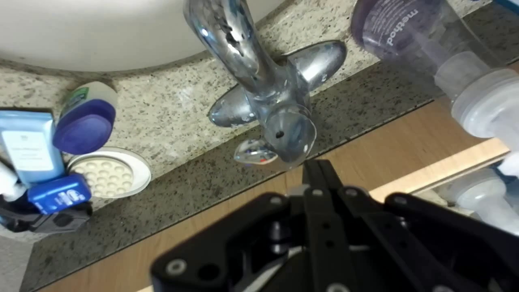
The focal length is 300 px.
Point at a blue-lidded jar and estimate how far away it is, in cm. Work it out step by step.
Pixel: (87, 118)
Edge pixels: (75, 154), (100, 82)
Span in pixels = sqrt((100 - 75)**2 + (154 - 82)**2) = 76 px
Real span ~ 6.5 cm
Depth = focal length * real span / span in pixels = 300 * 6.5 / 76 = 25.7 cm
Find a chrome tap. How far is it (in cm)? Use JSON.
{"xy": [269, 97], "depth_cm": 25.0}
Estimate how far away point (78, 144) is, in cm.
24.7
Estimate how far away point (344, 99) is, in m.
0.322
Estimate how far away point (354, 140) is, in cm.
29.1
